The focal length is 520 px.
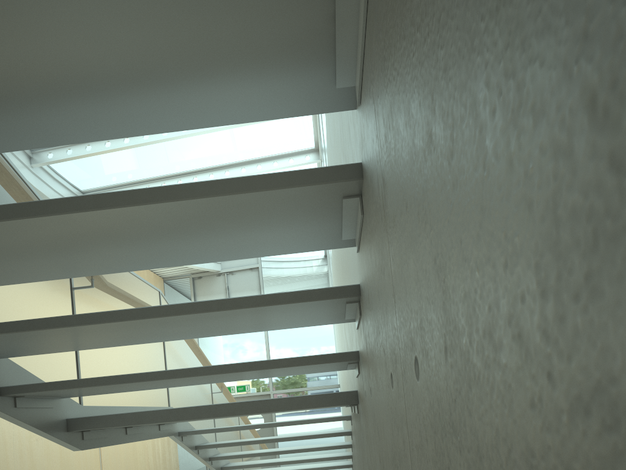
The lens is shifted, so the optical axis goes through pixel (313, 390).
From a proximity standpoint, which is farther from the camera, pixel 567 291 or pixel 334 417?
pixel 334 417

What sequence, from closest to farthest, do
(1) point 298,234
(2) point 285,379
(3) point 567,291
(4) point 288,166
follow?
1. (3) point 567,291
2. (1) point 298,234
3. (4) point 288,166
4. (2) point 285,379

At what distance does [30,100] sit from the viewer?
3.34 ft

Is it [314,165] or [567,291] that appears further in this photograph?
[314,165]

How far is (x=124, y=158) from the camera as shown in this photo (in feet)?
28.6

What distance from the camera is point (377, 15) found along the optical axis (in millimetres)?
706

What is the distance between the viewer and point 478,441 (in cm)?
40

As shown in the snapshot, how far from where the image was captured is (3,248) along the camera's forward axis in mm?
1360

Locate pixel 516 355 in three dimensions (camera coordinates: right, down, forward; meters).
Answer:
(0.12, -0.02, 0.30)

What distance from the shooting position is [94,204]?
3.88 ft

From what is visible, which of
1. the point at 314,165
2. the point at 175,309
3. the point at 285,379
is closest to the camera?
the point at 175,309

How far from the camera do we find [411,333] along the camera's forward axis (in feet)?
2.25

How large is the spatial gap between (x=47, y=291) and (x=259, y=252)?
5.30 feet

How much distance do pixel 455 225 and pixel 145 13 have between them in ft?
2.43

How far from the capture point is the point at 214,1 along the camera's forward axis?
2.70 feet

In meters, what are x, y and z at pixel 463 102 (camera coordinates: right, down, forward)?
(0.10, -0.20, 0.35)

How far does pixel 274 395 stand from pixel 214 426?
28.1 feet

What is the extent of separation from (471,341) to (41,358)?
2.61 metres

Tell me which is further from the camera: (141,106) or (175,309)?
(175,309)

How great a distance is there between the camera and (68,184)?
917 centimetres

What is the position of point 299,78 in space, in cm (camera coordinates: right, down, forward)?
(-3, -62, 103)

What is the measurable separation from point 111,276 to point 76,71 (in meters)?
2.70

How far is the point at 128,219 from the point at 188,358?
3978 mm
